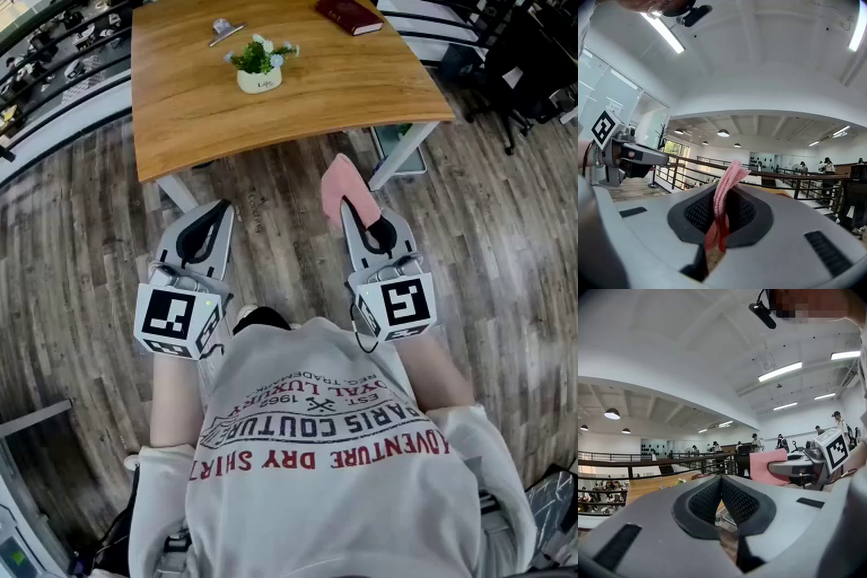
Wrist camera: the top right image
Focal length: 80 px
The distance from the camera to the cloth at pixel [721, 196] comes out to 0.08 meters.
The distance from the camera to the spot at pixel [775, 109] comes out to 1.35 meters.
The distance from the camera to the spot at pixel [748, 101] comes out to 1.58 meters.
